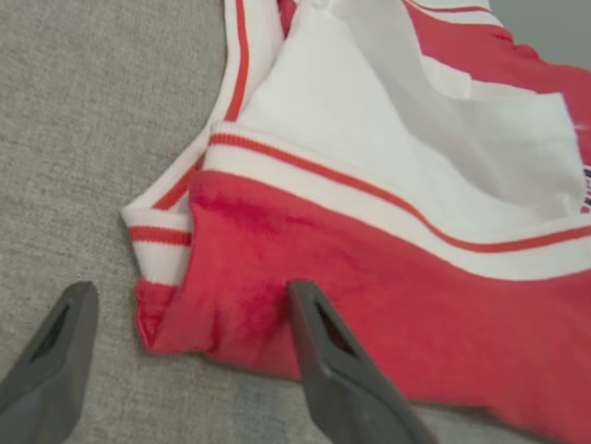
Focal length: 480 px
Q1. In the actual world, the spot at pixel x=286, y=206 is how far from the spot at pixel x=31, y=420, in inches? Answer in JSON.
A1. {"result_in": 2.7}

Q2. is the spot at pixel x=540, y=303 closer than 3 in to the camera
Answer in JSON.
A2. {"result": false}

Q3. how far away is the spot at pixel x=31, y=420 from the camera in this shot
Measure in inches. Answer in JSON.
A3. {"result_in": 2.5}

